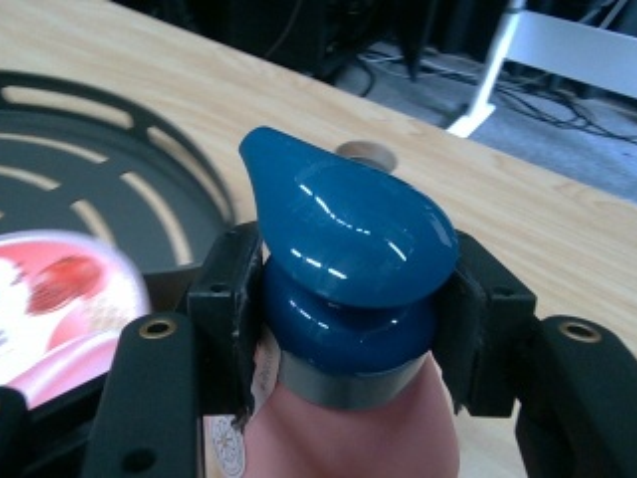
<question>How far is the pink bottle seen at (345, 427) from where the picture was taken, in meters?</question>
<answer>0.084 meters</answer>
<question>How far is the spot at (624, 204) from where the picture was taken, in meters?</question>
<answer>0.337 meters</answer>
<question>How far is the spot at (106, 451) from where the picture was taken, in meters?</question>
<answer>0.047 meters</answer>
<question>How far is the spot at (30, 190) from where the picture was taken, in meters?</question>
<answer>0.281 meters</answer>
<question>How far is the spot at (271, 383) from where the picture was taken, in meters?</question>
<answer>0.085 meters</answer>
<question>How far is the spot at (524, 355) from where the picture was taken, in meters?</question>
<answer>0.075 meters</answer>
